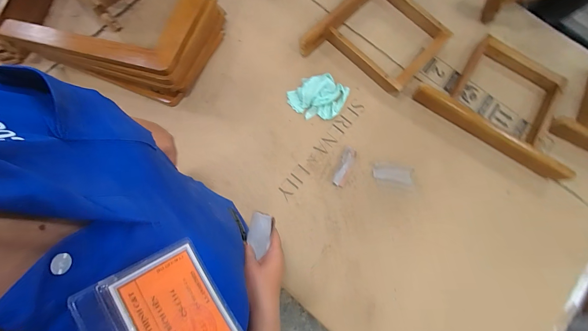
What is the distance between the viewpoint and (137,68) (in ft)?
2.281

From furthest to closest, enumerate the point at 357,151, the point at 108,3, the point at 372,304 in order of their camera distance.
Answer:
the point at 108,3
the point at 357,151
the point at 372,304

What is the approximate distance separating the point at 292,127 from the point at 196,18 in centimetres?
39.6

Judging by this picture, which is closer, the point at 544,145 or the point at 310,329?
the point at 544,145

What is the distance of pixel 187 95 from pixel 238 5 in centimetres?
36.1

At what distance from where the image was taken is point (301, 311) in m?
1.282

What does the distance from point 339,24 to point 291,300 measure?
121.7 centimetres

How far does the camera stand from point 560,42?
2.929ft

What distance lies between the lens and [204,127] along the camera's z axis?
0.772 metres

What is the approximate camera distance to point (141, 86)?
762 millimetres

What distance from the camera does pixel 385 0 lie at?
0.890m

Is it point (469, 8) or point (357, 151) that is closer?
point (357, 151)

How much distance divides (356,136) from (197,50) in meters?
0.518

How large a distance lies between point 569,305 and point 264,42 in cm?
117.2

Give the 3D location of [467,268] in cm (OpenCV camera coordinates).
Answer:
(52.0, 30.8, 78.3)

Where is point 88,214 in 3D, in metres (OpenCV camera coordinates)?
(-0.138, 0.033, 0.175)

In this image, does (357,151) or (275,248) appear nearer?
(275,248)

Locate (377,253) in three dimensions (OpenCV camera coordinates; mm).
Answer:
(230, 241, 716)

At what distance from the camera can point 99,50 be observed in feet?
2.262

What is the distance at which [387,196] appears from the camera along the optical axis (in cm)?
76.3

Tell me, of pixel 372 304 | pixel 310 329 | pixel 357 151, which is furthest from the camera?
pixel 310 329

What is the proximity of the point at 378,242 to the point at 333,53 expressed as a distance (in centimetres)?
59.0

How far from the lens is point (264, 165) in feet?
2.511
